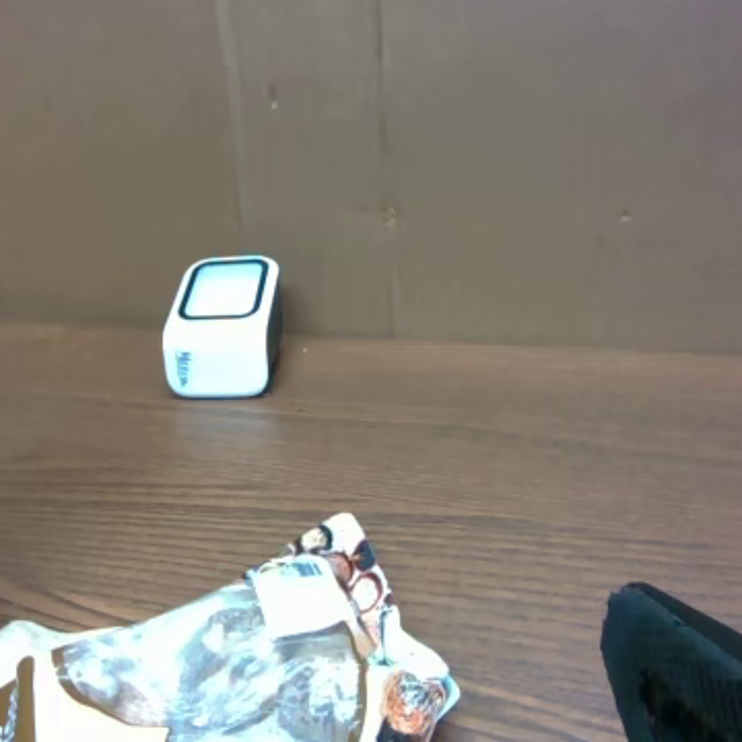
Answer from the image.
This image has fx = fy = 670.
In the approach direction, what's the distance between the fingertips and the white printed label? A rough figure will do.
166mm

